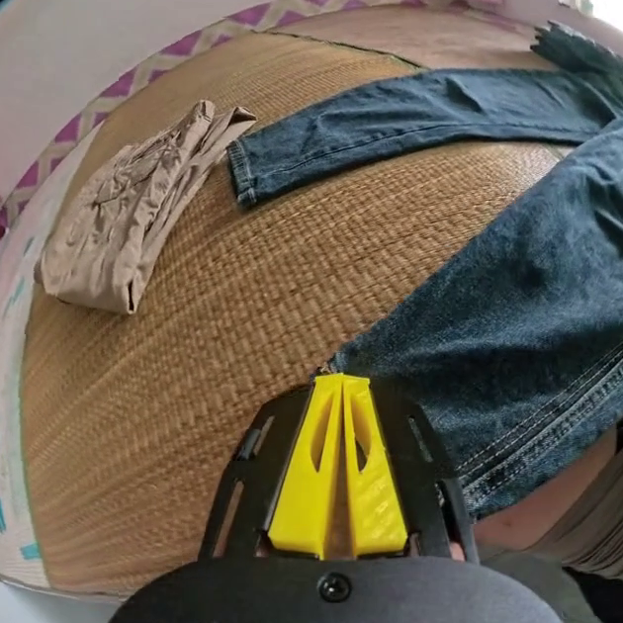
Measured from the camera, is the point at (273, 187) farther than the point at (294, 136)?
no
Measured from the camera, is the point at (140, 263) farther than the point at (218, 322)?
yes
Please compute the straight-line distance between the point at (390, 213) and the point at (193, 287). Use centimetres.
25.7 cm
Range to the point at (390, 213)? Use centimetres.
31.3 cm
